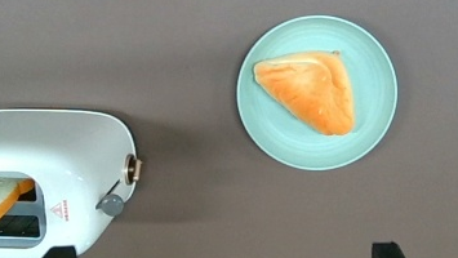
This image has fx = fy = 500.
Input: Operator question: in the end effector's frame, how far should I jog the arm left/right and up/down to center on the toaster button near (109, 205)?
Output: The in-plane displacement from the gripper axis to the toaster button near (109, 205) amounts to 156 mm left and 140 mm down.
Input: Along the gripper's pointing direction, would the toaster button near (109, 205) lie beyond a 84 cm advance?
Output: nope
